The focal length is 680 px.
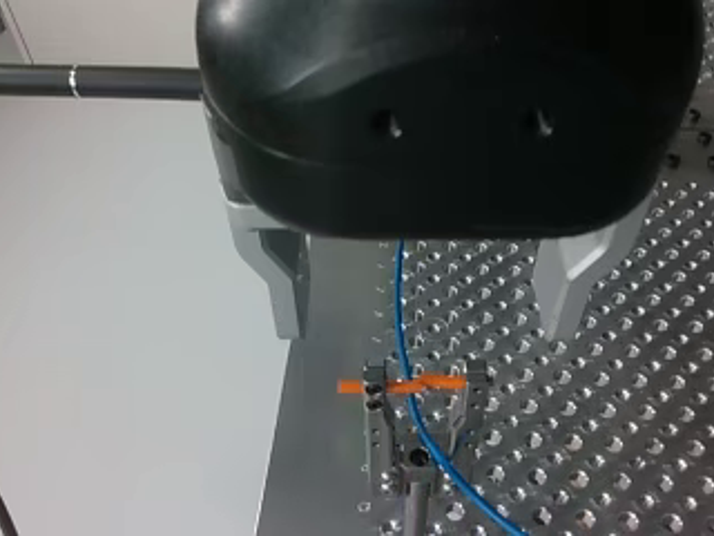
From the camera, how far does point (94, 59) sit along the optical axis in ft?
6.032

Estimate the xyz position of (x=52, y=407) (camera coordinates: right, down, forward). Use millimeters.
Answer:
(-175, 80, 393)

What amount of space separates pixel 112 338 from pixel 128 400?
5.5 cm

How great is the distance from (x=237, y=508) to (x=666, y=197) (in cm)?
34.6

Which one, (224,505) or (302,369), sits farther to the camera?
(302,369)

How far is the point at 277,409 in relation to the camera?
1.239ft

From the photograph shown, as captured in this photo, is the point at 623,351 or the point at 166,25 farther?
the point at 166,25

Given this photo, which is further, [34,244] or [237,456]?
[34,244]

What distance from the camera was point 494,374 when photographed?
36.8 centimetres

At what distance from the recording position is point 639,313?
0.399 m

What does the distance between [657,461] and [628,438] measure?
1.7 cm

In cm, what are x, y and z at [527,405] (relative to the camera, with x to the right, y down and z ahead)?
(9.1, 7.3, 35.7)

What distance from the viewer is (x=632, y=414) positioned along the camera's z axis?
1.142 ft

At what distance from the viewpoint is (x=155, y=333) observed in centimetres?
42.5

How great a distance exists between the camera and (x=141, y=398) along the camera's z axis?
388 mm

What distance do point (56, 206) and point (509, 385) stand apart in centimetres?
37.1

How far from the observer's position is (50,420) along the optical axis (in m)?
0.387
